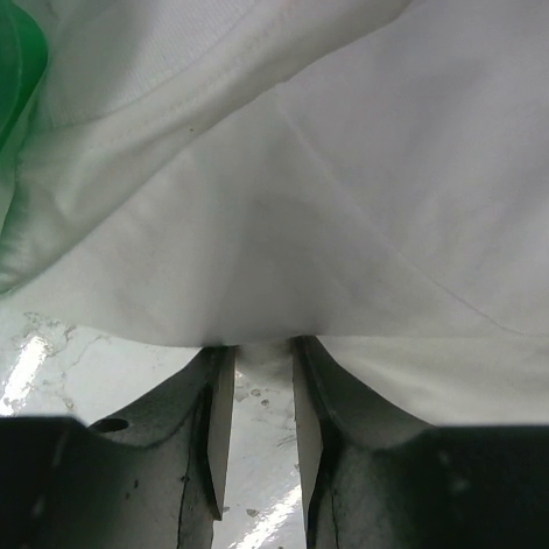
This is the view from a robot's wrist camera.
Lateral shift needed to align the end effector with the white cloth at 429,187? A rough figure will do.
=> 5 cm to the right, more or less.
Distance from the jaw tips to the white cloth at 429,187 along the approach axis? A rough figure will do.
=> Still 2 cm.
